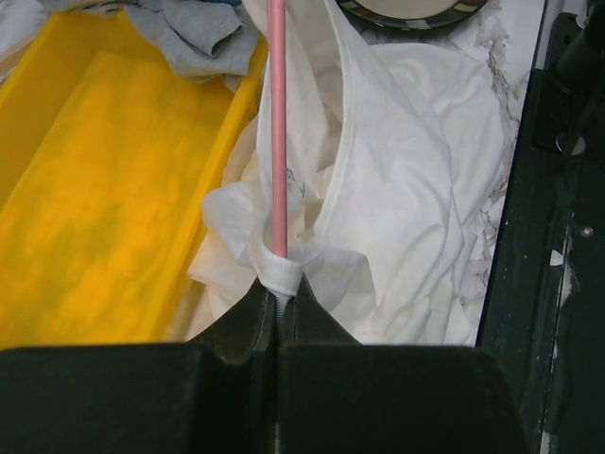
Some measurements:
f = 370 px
(1) Which has the lower depth value, pixel (75, 340) or pixel (420, 85)?
(a) pixel (420, 85)
(b) pixel (75, 340)
Solution: (b) pixel (75, 340)
(2) depth from camera for pixel (355, 233)
(a) 0.83 m
(b) 0.48 m
(c) 0.28 m
Solution: (c) 0.28 m
(3) How far into the scene is pixel (454, 87), counting from the camera?
(a) 0.26 m
(b) 0.56 m
(c) 0.38 m
Solution: (c) 0.38 m
